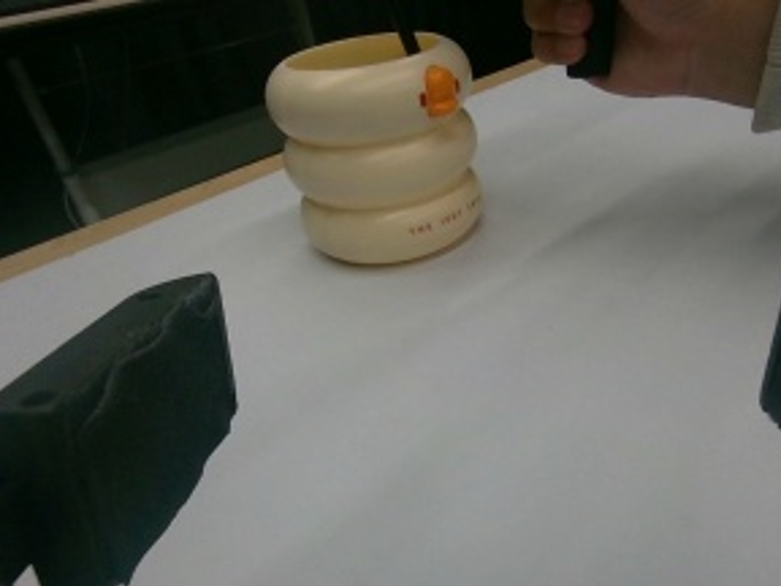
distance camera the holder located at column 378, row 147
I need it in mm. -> About 273 millimeters
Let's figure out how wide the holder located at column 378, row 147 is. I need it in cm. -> About 9.6 centimeters
